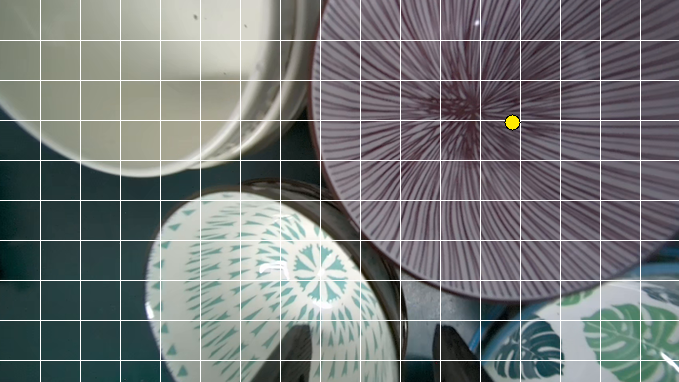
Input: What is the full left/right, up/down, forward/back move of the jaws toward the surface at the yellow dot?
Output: Along the gripper's own axes, the surface at the yellow dot is offset from the fingertips by 5.6 centimetres right, 6.4 centimetres up and 4.7 centimetres forward.
